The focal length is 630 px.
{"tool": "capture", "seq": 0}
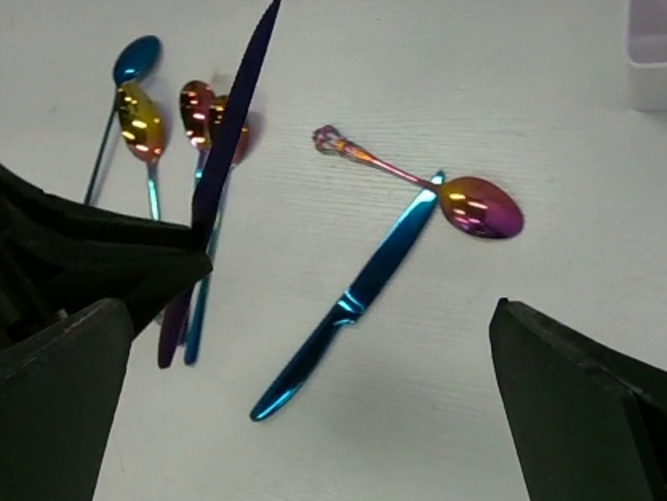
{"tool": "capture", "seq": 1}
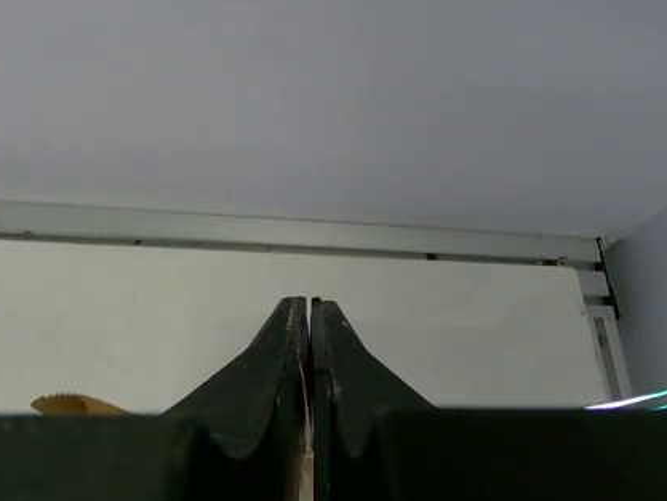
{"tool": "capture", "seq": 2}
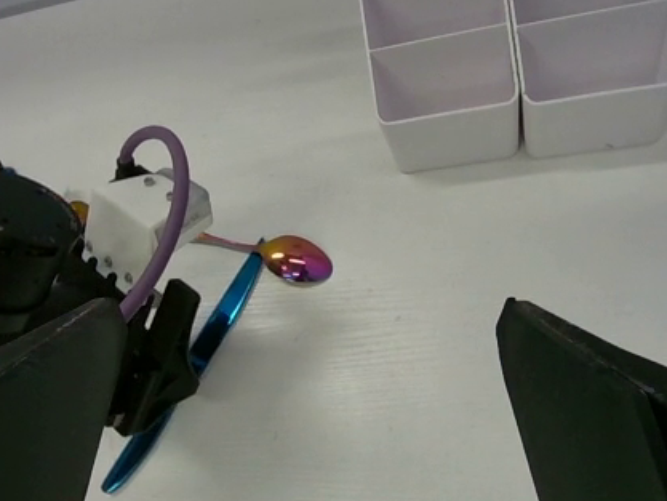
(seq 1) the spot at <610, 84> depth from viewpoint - 35.0 cm
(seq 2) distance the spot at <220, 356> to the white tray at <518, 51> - 29.5 cm
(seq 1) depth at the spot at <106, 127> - 36.1 cm
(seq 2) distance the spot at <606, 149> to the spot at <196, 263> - 31.9 cm
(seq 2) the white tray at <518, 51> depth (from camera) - 39.7 cm
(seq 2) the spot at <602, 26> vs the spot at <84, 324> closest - The spot at <84, 324>
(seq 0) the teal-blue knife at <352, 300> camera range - 42.9 cm
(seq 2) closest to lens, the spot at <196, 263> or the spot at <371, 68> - The spot at <371, 68>
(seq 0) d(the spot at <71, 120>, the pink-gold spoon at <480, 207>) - 39.8 cm
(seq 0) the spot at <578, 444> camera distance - 10.2 cm
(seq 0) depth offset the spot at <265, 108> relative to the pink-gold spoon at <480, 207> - 9.2 cm
